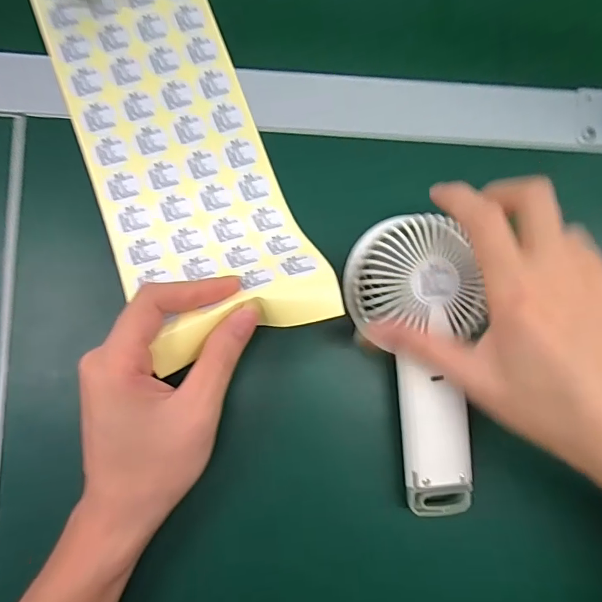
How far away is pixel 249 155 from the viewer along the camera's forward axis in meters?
0.307

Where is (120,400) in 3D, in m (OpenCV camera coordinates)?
(-0.084, 0.046, 0.205)

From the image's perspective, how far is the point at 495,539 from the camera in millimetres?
307

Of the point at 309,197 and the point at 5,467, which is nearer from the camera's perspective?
the point at 5,467

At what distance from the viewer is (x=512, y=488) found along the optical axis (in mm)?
312

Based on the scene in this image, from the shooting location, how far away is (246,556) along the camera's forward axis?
0.288 metres

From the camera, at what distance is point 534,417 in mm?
213

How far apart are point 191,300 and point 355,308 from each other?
11.0 centimetres

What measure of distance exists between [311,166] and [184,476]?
0.394 meters

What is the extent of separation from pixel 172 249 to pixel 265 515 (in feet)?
0.621

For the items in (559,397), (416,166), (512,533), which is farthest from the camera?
(416,166)

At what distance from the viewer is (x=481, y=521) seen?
0.314 m

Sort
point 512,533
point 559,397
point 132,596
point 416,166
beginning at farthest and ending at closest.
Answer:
point 416,166, point 512,533, point 132,596, point 559,397

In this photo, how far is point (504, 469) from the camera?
317 millimetres

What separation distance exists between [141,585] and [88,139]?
0.283 meters

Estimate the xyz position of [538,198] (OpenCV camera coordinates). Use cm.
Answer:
(11.9, -5.1, 22.8)

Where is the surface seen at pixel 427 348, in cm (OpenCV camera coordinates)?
(6.7, 2.6, 23.8)

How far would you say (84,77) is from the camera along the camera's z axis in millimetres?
303

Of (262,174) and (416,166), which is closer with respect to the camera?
(262,174)

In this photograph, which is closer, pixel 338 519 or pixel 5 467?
pixel 5 467

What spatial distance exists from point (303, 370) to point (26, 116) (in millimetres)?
248

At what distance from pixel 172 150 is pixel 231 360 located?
0.505 feet

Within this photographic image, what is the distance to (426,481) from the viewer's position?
0.265m
